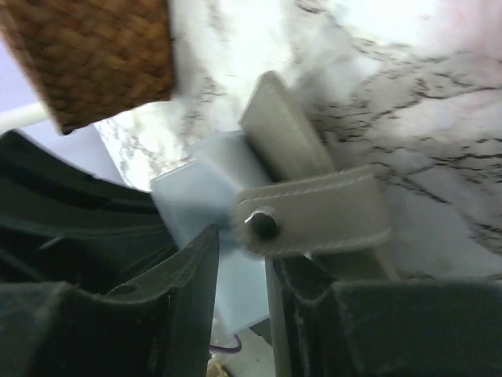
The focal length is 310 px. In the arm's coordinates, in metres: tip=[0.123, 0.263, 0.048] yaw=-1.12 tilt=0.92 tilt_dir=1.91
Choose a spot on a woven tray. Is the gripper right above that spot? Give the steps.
Woven tray: pixel (95, 56)
Going straight down, the gripper lands at: (296, 196)
Error right in the picture ≈ -0.112 m
Error up in the picture ≈ 0.054 m
Picture right, in the arm's axes = (cos(yaw), sin(yaw)) = (cos(-1.12), sin(-1.12)) = (0.436, -0.900)
Picture up, in the arm's axes = (-sin(yaw), cos(yaw)) = (0.900, 0.436)
Move = error right × picture right + error up × picture up = -0.112 × (0.436, -0.900) + 0.054 × (0.900, 0.436) = (0.000, 0.124) m
Goal = tip + move = (0.123, 0.263) + (0.000, 0.124) = (0.123, 0.387) m
Distance to move = √(0.000² + 0.124²) = 0.124 m
Lined up (within 0.02 m)? 0.124 ≥ 0.02, so no
